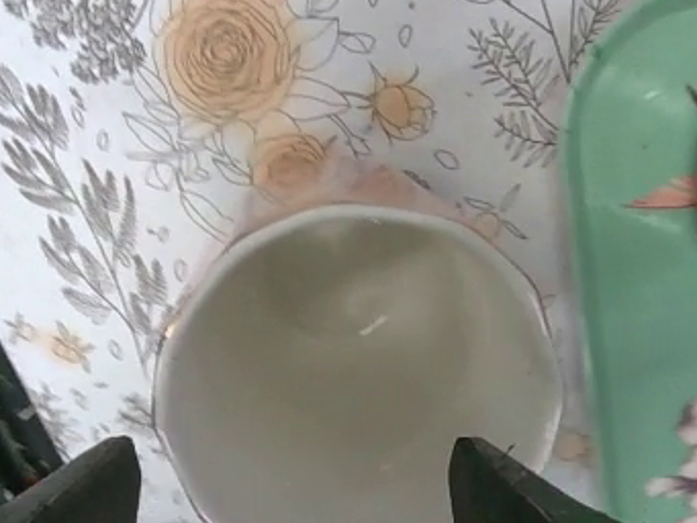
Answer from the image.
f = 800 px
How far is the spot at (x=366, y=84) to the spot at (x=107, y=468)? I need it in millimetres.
Best guess: 164 millimetres.

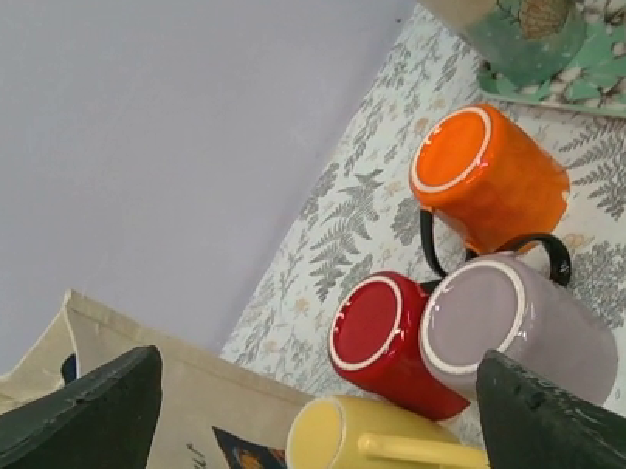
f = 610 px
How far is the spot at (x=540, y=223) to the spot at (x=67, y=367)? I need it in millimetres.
Best guess: 321 millimetres.

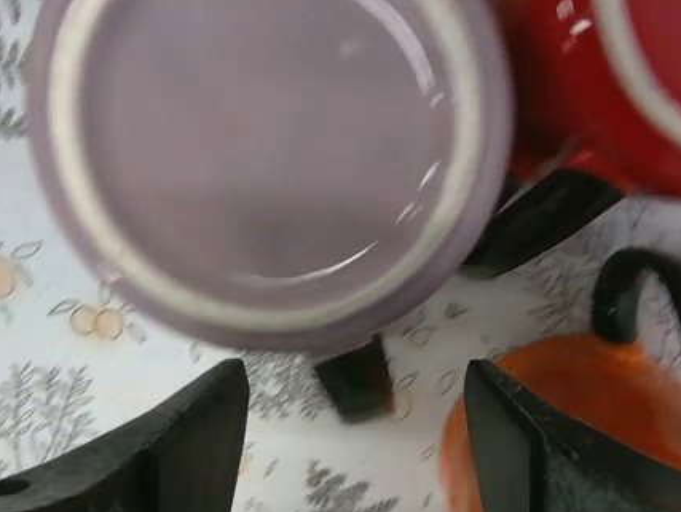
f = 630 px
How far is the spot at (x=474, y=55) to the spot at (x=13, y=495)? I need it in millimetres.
Best guess: 89 millimetres.

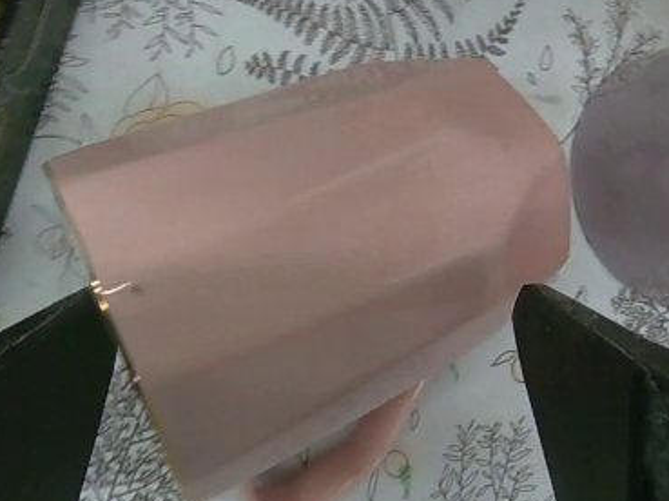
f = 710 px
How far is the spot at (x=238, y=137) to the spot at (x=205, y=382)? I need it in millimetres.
Best guess: 50 millimetres.

